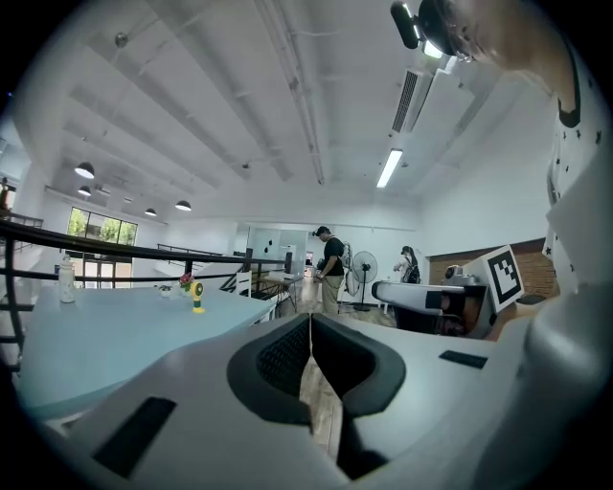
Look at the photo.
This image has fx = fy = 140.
What distance is there between point 216,122 and the tiny yellow fan at 197,296, in m? (Use 'missing' if it's out of view.) Answer: 3.62 m.
